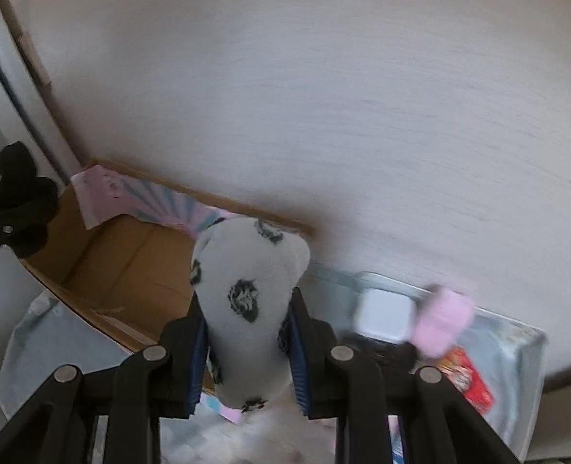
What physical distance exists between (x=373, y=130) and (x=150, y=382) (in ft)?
0.564

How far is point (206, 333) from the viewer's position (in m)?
0.099

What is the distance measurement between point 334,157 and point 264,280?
0.122m

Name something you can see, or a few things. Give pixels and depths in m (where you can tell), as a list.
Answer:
- black sock (19, 176)
- white container (386, 312): 0.292 m

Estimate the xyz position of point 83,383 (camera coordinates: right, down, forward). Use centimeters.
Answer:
(-5.3, 4.3, 6.0)

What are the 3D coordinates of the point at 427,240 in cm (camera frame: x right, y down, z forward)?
(12.0, 0.8, 23.0)

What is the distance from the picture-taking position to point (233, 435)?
244 mm

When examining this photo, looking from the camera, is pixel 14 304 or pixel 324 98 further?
pixel 14 304

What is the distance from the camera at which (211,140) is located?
0.235m

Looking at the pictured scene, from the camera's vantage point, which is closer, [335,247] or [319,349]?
[319,349]

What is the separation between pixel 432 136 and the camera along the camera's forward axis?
158 mm

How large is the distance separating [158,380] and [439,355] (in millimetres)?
294

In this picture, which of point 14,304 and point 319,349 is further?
point 14,304

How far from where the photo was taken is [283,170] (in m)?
0.232

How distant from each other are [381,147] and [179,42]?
0.498 ft

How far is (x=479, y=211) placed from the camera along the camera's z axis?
182 millimetres

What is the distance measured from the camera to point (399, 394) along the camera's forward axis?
0.227 feet

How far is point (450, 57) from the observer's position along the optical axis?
11.8 cm
